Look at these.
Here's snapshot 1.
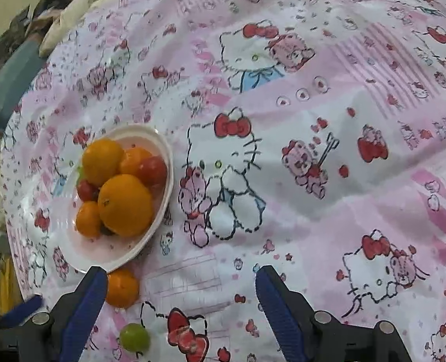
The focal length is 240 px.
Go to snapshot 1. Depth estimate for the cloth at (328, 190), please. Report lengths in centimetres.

Roughly 18.7 centimetres.

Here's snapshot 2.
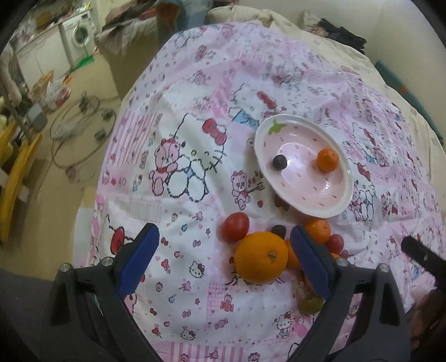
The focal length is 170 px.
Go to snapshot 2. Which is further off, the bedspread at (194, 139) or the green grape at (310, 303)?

The bedspread.

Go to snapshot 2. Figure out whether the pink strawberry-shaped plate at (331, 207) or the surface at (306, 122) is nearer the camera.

The pink strawberry-shaped plate at (331, 207).

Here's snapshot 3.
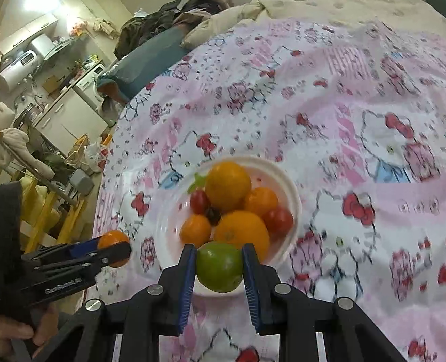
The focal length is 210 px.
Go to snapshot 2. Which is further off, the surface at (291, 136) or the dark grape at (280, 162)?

The surface at (291, 136).

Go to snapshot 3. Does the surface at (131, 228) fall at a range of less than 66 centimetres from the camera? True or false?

True.

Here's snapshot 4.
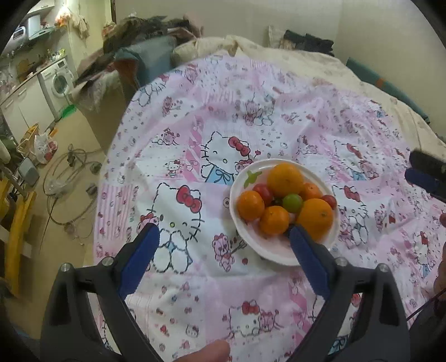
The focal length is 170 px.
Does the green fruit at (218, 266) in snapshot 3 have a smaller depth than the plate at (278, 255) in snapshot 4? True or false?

True.

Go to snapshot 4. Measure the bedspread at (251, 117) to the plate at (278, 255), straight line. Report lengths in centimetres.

Roughly 32.4 centimetres.

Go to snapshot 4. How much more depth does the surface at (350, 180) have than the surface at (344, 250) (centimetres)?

Roughly 8.9 centimetres.

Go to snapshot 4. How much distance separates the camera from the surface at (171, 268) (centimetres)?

Roughly 19.0 centimetres.

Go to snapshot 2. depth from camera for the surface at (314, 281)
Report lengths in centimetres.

Roughly 6.9 centimetres.

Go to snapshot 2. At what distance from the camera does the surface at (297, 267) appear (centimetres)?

Roughly 18.1 centimetres.

